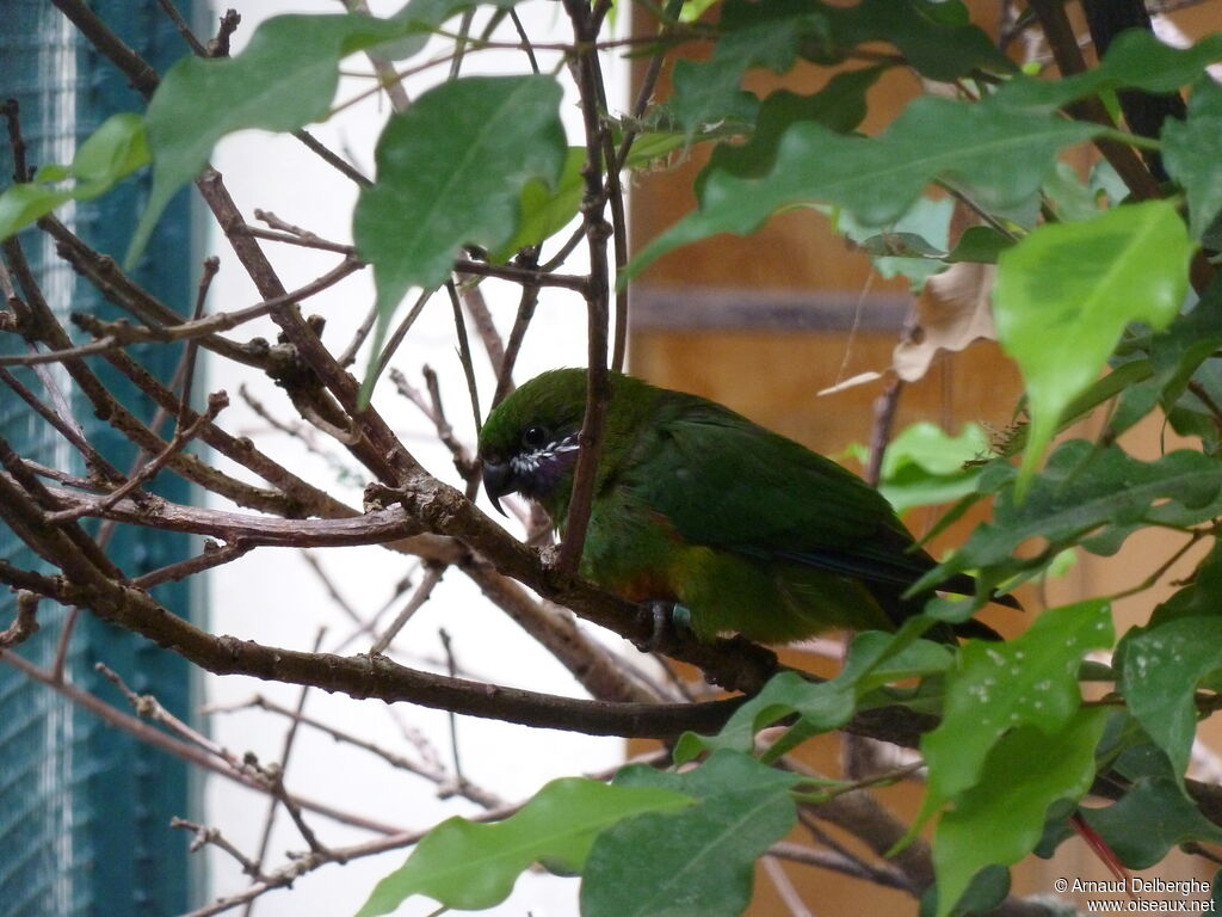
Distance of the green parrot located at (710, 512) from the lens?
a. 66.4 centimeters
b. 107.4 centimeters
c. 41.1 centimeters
c
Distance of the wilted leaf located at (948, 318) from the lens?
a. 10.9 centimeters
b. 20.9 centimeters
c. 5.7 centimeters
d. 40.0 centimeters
d
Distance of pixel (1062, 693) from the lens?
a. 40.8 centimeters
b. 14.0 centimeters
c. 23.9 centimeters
c
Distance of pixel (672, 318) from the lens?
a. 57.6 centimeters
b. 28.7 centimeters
a
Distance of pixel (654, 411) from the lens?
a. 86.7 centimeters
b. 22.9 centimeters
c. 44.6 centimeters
c
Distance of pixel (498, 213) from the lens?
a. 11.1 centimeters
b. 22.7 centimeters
b
